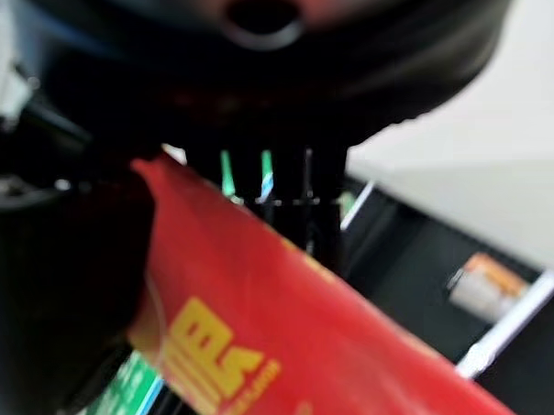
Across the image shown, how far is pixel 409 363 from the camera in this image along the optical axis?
2.76 inches

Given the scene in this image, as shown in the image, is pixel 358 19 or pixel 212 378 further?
pixel 212 378

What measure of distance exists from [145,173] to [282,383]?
0.218ft

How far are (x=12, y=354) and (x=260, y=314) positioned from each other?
5.6cm

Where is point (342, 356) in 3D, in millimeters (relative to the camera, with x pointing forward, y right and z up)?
(70, 17, -38)

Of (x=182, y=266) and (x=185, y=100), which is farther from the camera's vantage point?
(x=182, y=266)

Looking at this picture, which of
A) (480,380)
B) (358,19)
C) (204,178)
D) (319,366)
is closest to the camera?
(358,19)

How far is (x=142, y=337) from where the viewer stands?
0.082m

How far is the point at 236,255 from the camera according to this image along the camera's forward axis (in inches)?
3.09

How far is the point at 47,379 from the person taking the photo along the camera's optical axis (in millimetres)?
65

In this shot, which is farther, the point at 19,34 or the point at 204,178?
the point at 204,178

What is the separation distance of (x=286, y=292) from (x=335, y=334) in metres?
0.016

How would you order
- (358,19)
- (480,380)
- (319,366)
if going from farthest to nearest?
1. (480,380)
2. (319,366)
3. (358,19)

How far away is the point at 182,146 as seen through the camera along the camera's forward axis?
0.070 m

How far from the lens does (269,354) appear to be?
72 millimetres

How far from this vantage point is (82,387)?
2.86 inches

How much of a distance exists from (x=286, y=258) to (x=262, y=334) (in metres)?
0.021

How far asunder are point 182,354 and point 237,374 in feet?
0.059

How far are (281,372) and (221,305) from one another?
0.023 meters

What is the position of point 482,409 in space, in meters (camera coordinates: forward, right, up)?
(0.065, 0.050, -0.049)

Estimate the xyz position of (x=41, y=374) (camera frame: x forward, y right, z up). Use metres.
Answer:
(0.064, -0.056, -0.039)

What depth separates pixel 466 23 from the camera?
0.151 ft

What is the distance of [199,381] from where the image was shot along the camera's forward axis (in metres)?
0.077
